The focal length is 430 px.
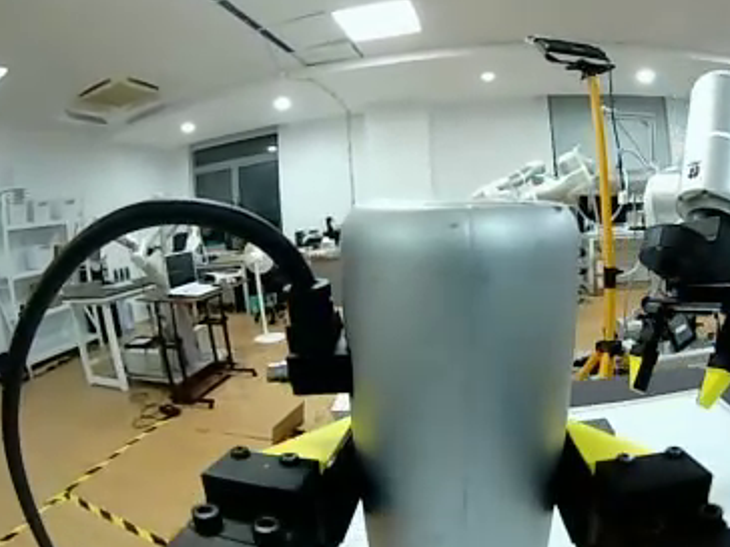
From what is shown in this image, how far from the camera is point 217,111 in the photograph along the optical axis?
4.69 meters

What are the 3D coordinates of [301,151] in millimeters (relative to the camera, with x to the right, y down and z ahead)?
(-907, -1643, 5598)

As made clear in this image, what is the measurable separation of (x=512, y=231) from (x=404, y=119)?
212.23 inches

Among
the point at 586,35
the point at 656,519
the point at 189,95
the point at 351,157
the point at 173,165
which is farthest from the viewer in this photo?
the point at 173,165

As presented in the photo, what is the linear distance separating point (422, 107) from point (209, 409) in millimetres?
4202

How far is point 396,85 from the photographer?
4366 mm

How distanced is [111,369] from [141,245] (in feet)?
4.24

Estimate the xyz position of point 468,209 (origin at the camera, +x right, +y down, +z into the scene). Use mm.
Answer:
(19, -12, 76)

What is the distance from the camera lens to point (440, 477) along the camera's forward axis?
0.270ft

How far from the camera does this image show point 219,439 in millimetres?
2142

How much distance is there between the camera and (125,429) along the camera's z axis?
2259 mm

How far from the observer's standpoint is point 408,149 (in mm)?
5124

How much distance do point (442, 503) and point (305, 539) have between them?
3.1 cm

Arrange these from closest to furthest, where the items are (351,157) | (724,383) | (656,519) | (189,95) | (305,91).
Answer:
(656,519), (724,383), (189,95), (305,91), (351,157)

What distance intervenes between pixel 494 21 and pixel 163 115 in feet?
12.35

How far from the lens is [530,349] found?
0.254 ft

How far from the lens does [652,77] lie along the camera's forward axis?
357.2 cm

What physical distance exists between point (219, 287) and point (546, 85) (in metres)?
4.06

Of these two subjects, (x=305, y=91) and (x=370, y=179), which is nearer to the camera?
(x=305, y=91)

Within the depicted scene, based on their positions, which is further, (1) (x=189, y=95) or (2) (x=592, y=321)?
(1) (x=189, y=95)

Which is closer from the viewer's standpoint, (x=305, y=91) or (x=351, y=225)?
(x=351, y=225)

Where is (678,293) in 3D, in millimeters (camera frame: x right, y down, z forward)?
(301, 20, 329)

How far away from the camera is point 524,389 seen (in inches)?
3.09
